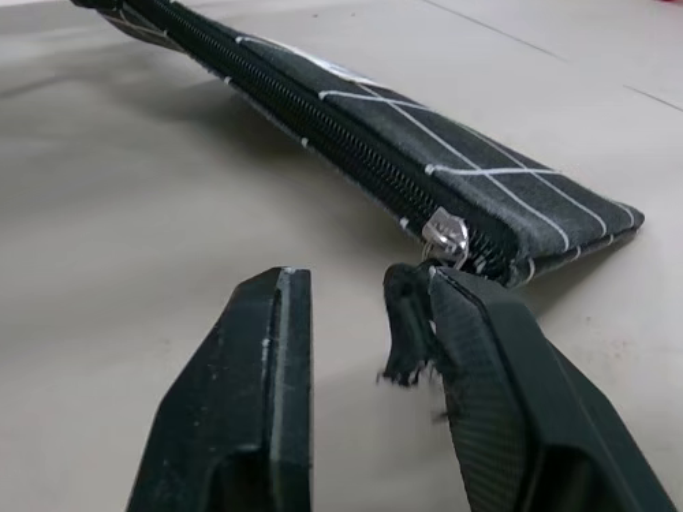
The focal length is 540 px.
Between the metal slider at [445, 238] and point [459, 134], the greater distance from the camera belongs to point [459, 134].
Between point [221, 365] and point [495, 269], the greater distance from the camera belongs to point [495, 269].
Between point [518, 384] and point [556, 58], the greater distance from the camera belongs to point [556, 58].
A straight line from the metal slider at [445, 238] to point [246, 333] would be 0.067 m long.
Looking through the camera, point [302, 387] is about 0.065 m away.
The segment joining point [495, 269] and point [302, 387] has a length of 0.067 m.
